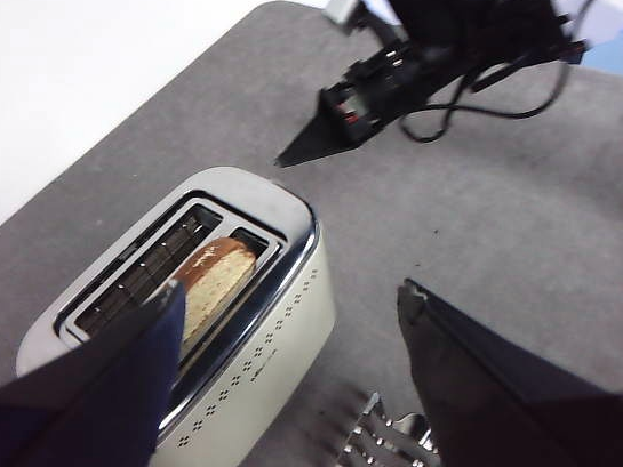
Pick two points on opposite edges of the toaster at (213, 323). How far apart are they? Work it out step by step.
Actual size: about 21.9 cm
Edges: (105, 250), (299, 381)
Size in the image = sqrt((299 - 105)^2 + (381 - 250)^2) = 234 px
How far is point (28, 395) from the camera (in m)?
0.079
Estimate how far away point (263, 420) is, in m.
0.472
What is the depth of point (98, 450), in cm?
8.2
